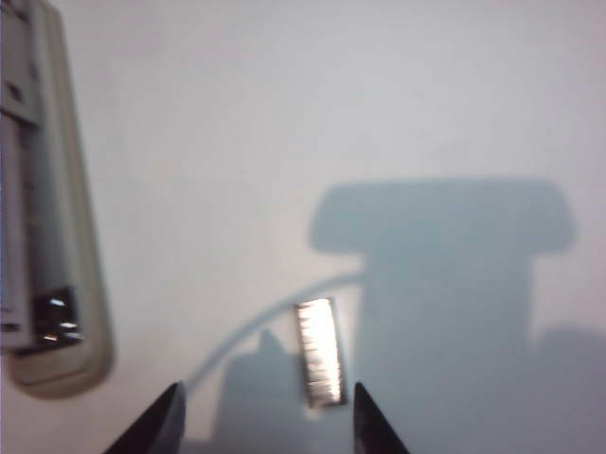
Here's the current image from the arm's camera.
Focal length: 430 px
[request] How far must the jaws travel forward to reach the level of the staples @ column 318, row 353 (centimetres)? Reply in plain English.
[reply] Projected onto the approach axis, the distance from the fingertips to the staples @ column 318, row 353 comes to 3.9 cm.
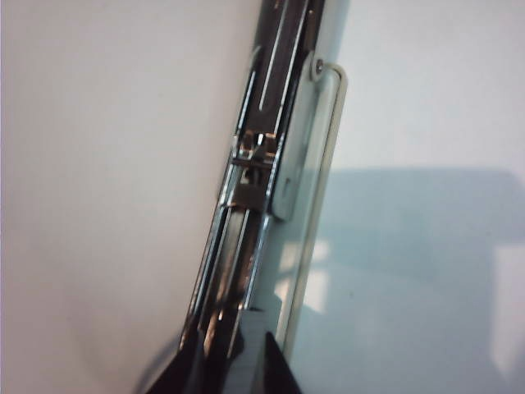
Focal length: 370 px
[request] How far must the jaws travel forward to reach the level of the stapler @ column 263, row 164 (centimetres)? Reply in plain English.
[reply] Projected onto the approach axis, the distance from the fingertips to the stapler @ column 263, row 164 comes to 3.5 cm.
